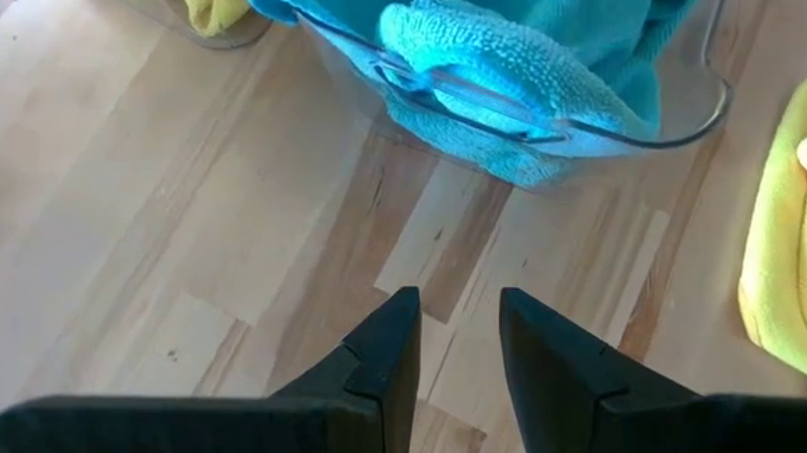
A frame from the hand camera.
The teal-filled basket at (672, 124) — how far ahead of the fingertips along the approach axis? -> 17.5 cm more.
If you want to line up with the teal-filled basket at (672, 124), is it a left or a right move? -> From what I can see, right.
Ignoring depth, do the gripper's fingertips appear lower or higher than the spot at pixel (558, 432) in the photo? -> The gripper's fingertips are higher in the photo.
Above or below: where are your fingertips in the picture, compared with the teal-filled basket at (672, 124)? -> In the picture, the fingertips are below the teal-filled basket at (672, 124).
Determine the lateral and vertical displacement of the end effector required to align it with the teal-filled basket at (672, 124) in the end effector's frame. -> Shift 13.6 cm right and 2.5 cm up.
